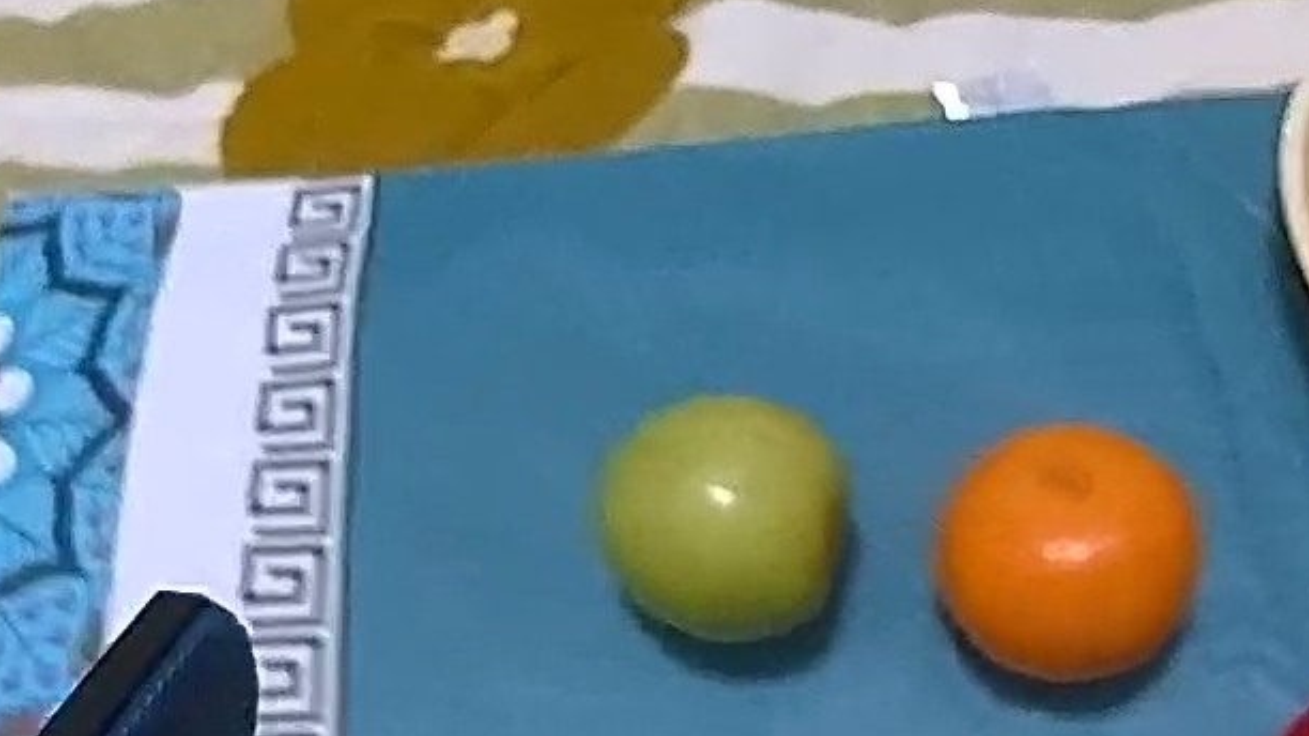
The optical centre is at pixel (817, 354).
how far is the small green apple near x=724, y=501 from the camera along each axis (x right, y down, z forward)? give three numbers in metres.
[-0.019, 0.055, 0.264]
